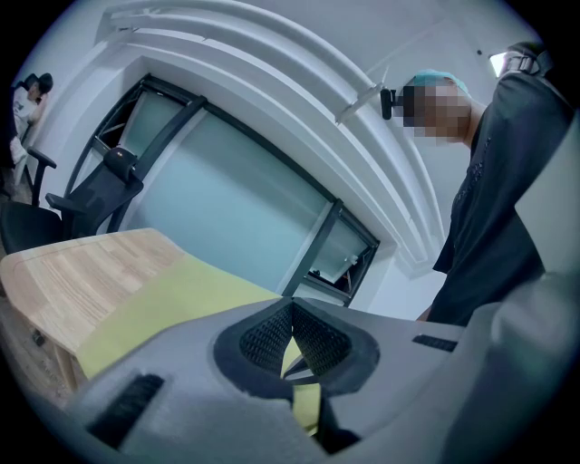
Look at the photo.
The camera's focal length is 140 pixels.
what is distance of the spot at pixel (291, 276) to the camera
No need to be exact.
127 cm
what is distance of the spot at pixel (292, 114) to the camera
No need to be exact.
85 cm
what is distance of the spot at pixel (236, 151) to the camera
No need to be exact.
103 cm
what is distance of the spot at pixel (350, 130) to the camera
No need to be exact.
78 cm
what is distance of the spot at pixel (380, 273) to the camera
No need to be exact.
140 cm
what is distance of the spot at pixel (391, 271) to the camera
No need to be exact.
139 cm
